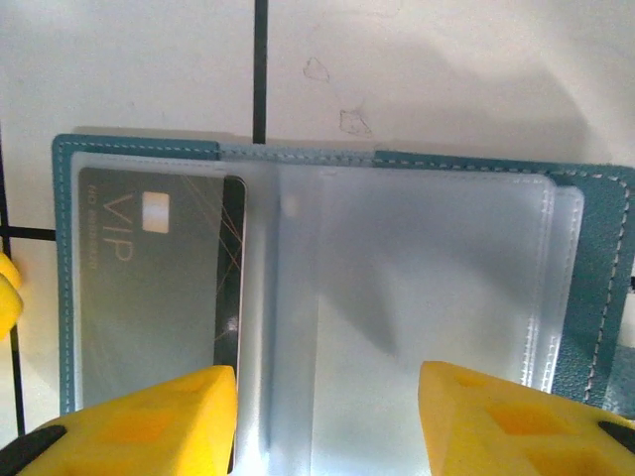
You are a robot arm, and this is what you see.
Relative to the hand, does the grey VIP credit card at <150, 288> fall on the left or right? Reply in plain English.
Relative to the end effector, the grey VIP credit card at <150, 288> falls on the left.
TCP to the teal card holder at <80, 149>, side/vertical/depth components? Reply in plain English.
My fingers reach the teal card holder at <80, 149> once I move 0.077 m left, 0.044 m up and 0.054 m forward.
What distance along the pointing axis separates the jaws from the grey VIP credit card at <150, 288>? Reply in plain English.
Counting only the direction the gripper points, the grey VIP credit card at <150, 288> is ahead of the jaw tips by 0.030 m.
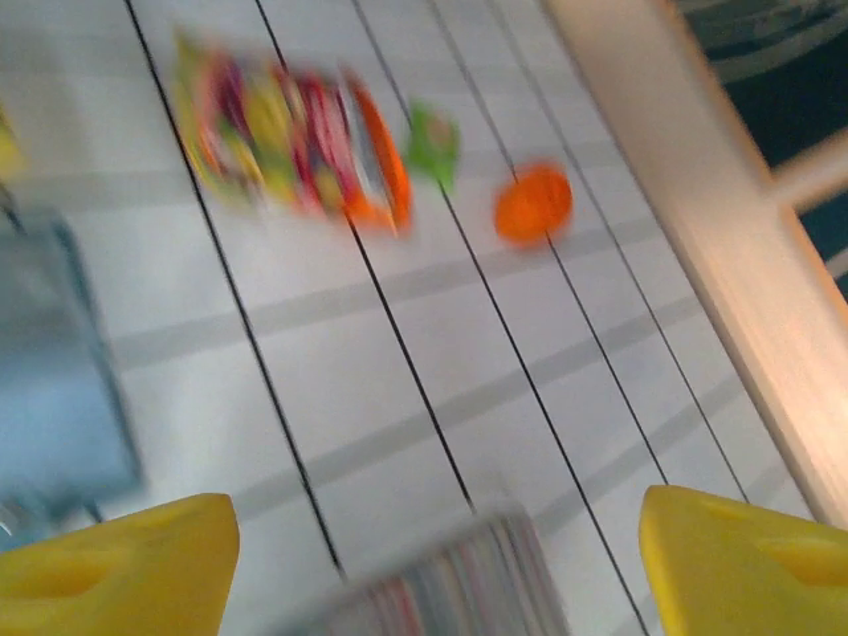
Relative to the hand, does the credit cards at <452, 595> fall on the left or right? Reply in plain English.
Relative to the end effector, the credit cards at <452, 595> falls on the right.
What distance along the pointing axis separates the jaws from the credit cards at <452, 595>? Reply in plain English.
Counting only the direction the gripper points, the credit cards at <452, 595> is ahead of the jaw tips by 0.106 m.
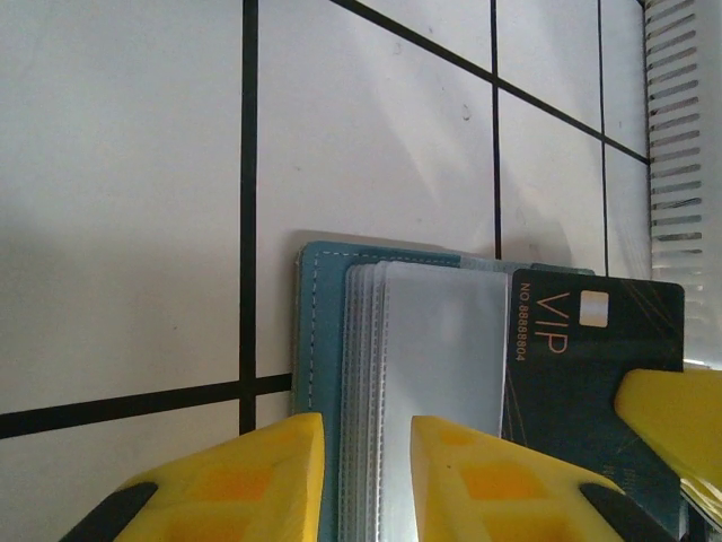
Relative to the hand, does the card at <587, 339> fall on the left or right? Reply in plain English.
Relative to the end effector, the card at <587, 339> falls on the right.
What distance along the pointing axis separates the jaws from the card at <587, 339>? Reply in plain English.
Counting only the direction the gripper points, the card at <587, 339> is ahead of the jaw tips by 0.047 m.
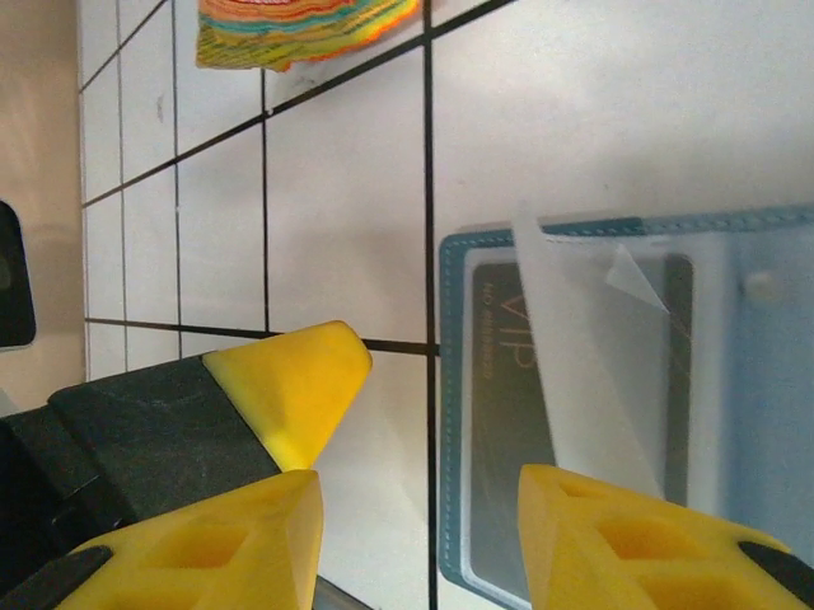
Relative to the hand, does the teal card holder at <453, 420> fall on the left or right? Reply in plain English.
Relative to the end effector, the teal card holder at <453, 420> falls on the right.
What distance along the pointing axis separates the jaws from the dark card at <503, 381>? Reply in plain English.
Counting only the direction the gripper points, the dark card at <503, 381> is ahead of the jaw tips by 0.049 m.
